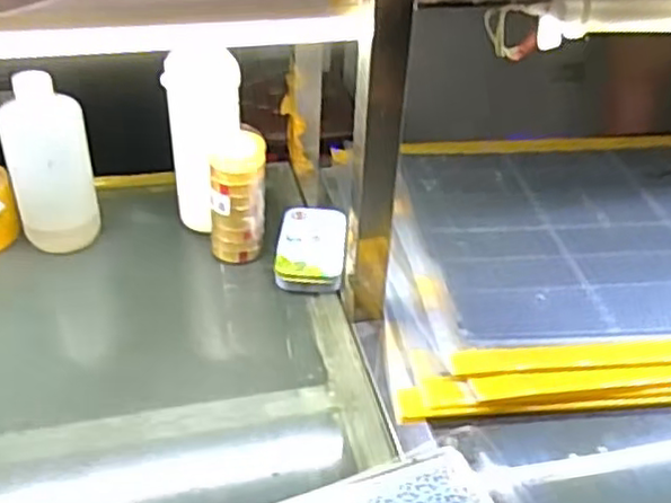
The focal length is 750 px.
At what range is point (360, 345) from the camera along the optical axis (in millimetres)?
632

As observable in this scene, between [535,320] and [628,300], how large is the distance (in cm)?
9.9

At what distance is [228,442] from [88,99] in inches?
13.31

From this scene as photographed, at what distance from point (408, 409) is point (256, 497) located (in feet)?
0.445

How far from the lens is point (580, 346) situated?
635 mm

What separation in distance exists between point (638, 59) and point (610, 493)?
3.450ft

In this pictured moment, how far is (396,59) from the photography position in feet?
1.706

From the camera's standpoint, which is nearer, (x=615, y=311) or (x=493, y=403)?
(x=493, y=403)

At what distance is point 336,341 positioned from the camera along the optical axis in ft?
2.080

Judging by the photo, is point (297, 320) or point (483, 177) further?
point (483, 177)

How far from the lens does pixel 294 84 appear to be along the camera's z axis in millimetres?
808

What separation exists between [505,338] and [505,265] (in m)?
0.107

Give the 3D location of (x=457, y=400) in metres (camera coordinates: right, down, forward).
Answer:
(0.094, 0.115, 0.580)

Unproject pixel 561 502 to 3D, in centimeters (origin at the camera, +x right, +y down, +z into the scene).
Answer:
(28.6, 31.8, 95.6)

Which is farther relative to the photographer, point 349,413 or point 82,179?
point 82,179

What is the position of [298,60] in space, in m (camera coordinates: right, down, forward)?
(-0.040, -0.203, 0.793)

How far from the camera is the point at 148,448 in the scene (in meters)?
0.539

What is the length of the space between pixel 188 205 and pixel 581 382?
399 millimetres

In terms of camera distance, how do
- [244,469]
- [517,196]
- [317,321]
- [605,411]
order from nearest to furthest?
[244,469] → [605,411] → [317,321] → [517,196]

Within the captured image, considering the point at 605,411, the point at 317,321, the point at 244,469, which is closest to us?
the point at 244,469

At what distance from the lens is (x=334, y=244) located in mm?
700

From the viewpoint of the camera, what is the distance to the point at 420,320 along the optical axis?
654mm

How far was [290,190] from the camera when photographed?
0.812m
